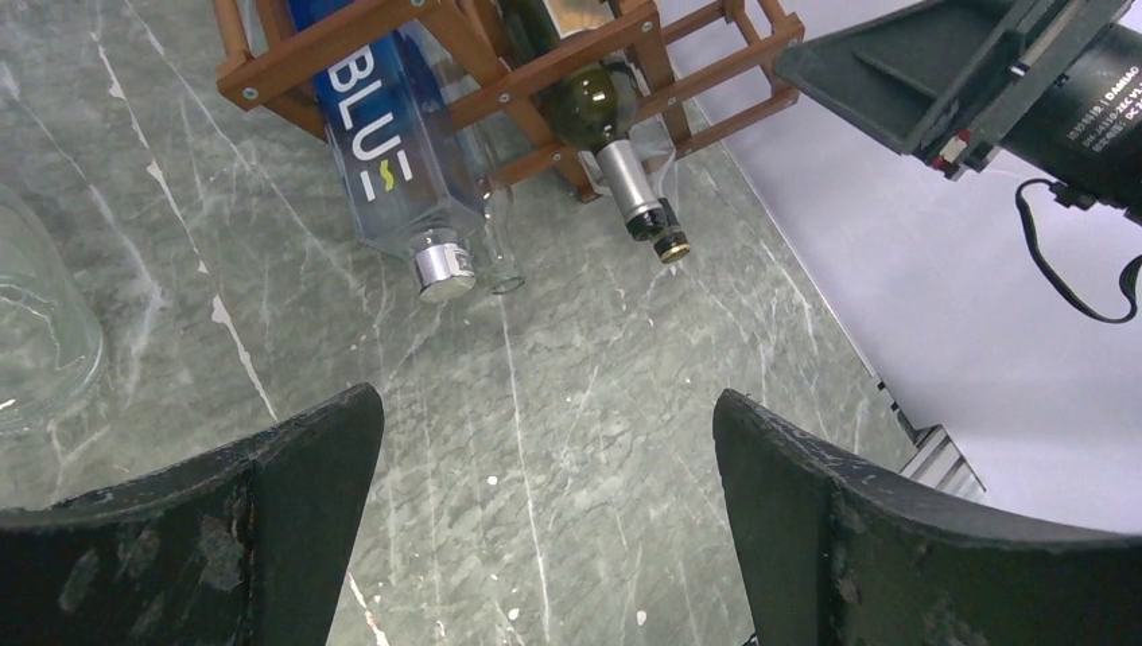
I need the 3D location of the bottle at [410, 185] in the camera's coordinate frame (x right, y down, z forward). What is it in inches?
Answer:
(-3.4, -3.0, 12.4)
